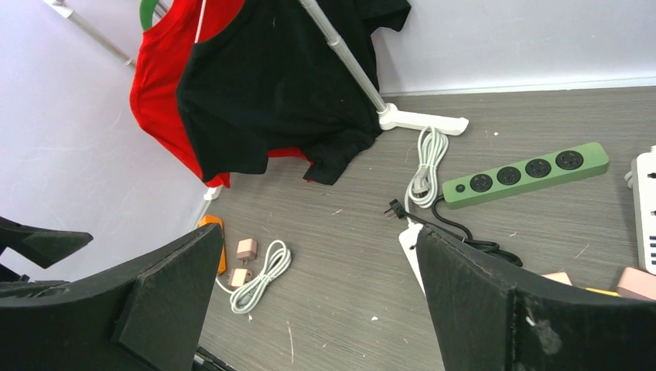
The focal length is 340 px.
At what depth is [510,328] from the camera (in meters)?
0.07

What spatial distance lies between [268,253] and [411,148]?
1.304 ft

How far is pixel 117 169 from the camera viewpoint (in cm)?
83.4

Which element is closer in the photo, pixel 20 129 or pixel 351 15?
pixel 351 15

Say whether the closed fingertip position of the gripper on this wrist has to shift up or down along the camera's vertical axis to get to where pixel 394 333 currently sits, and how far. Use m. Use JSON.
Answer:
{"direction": "down", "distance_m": 0.223}

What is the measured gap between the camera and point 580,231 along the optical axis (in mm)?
502

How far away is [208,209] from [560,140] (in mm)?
852

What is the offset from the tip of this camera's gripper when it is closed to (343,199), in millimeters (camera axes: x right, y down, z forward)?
(46, 3, 600)

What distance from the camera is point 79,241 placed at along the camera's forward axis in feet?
1.44

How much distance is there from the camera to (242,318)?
720mm

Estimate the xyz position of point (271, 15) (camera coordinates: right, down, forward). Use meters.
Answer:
(-0.087, -0.290, 0.554)

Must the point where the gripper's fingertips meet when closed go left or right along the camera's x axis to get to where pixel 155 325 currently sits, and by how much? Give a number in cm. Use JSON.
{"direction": "left", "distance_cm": 4.4}

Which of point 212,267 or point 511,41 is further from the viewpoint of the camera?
point 511,41

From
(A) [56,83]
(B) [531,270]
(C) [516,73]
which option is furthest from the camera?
(A) [56,83]

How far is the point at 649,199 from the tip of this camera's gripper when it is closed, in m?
0.51

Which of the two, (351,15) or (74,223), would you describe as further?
(74,223)

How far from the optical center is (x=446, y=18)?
605 millimetres

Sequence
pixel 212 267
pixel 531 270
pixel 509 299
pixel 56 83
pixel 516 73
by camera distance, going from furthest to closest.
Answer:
pixel 56 83, pixel 516 73, pixel 531 270, pixel 212 267, pixel 509 299

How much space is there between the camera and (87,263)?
2.651ft

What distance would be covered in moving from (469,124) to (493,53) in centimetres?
13.9

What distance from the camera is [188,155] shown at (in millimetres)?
753

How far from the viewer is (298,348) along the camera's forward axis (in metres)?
0.63

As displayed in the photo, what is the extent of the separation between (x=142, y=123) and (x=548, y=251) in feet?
2.48

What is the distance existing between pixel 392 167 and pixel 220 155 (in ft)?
1.20

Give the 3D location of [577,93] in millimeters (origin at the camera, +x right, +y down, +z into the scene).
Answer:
(466, -177, 607)

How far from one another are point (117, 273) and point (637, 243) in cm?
62.3

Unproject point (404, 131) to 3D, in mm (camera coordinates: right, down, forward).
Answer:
(182, -133, 757)
